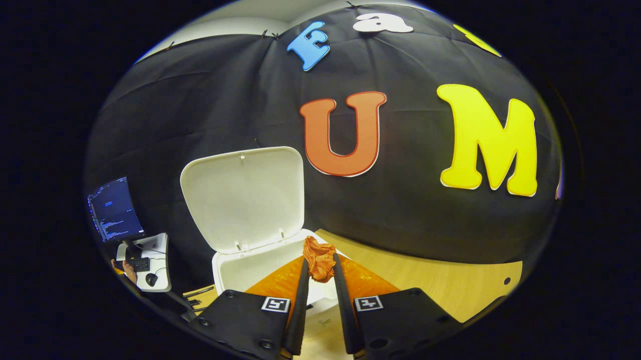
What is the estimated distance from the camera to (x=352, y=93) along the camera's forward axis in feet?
1.456

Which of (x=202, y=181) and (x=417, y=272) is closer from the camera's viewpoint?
(x=202, y=181)

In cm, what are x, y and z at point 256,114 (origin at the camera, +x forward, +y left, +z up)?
(60.7, 29.3, 35.6)

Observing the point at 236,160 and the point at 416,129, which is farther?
the point at 416,129

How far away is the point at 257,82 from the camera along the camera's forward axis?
532 mm

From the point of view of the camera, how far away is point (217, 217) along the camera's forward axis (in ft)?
0.672

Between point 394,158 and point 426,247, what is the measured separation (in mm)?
372

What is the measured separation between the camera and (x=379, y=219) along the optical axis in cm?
50.9

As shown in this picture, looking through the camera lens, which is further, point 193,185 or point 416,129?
point 416,129

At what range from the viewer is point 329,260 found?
0.128 metres

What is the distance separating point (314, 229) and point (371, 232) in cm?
31.3

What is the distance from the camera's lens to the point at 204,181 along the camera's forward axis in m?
0.174

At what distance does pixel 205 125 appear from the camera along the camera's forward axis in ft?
2.040

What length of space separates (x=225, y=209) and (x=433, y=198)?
0.495 m

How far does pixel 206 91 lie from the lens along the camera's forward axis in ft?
1.807

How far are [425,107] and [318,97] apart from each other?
15.29 inches

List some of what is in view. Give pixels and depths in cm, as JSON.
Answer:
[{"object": "desktop", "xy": [426, 280], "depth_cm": 36.4}, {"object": "crumpled paper", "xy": [319, 261], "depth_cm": 12.7}]

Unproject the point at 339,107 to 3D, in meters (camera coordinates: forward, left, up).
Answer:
(0.490, -0.062, 0.305)
